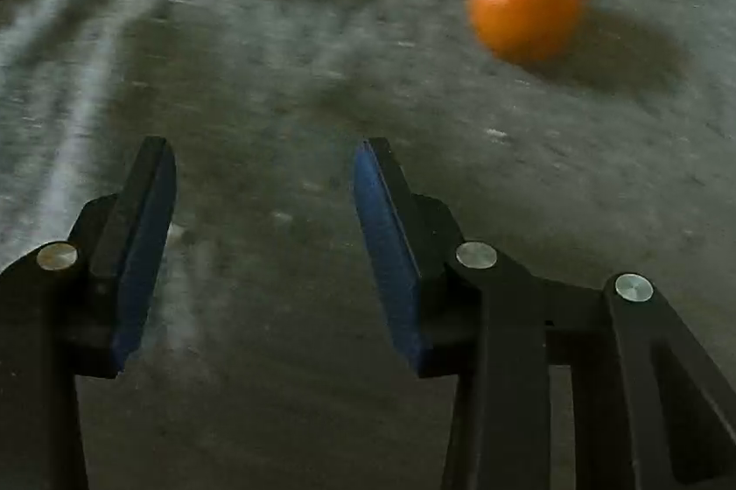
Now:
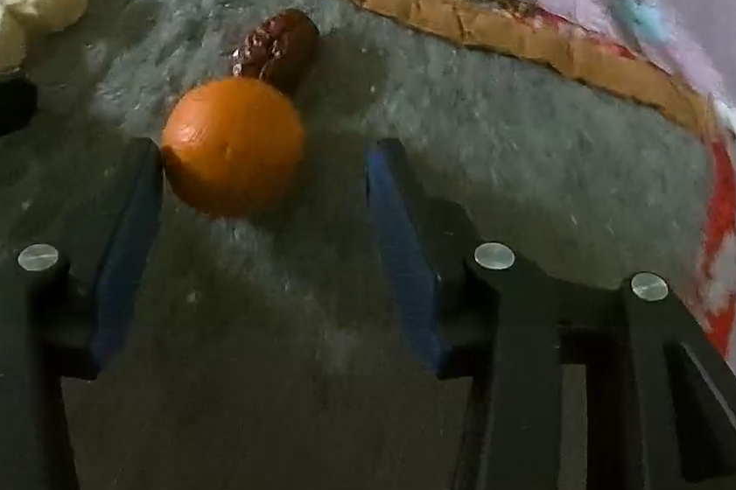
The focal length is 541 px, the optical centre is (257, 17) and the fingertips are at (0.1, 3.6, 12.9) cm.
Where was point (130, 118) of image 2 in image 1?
[417, 3]
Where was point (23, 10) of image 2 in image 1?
out of view
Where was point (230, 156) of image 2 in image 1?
[532, 12]
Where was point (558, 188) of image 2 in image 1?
[733, 48]
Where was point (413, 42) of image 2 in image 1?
out of view
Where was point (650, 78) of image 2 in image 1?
out of view
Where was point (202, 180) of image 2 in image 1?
[511, 32]
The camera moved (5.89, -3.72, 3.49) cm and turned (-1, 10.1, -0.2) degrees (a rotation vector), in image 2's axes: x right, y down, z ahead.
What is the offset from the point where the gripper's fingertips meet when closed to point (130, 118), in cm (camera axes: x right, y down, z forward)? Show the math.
Same point in image 1: (417, 3)
Lens distortion: small
Corrected for the turn = (417, 3) rotated by (1, -10.1, 0.2) degrees = (318, -5)
Parallax in x = 318 − 130 = 188 px
Pixels from centre = 318 − 257 = 61 px
Depth = (focal length × move right − pixels from centre × move ahead) ÷ parallax = (541 × 5.89 − 61 × 3.49) ÷ 188 = (3186.49 − 212.89) ÷ 188 = 2973.6 ÷ 188 = 15.8 cm
Right of the camera = (x − centre x) × depth ÷ focal length = (130 − 257) × 15.8 ÷ 541 = -3.7 cm
Down from the camera = (y − centre y) × depth ÷ focal length = (118 − 17) × 15.8 ÷ 541 = 2.9 cm
Offset = (right, down, depth) − fingertips = (-3.7, 2.9, 15.8) − (0.1, 3.6, 12.9) = (-3.8, -0.7, 2.9) cm
Between the fingers? no
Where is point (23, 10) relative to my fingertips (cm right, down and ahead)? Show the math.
Same point in image 1: out of view, so can't triangulate
Depth ≈ 16.3 cm
Right of the camera ≈ -7.6 cm
Down from the camera ≈ -0.3 cm
Offset = (right, down, depth) − fingertips = (-7.6, -0.3, 16.3) − (0.1, 3.6, 12.9) = (-7.7, -3.9, 3.4) cm
Between the fingers? no
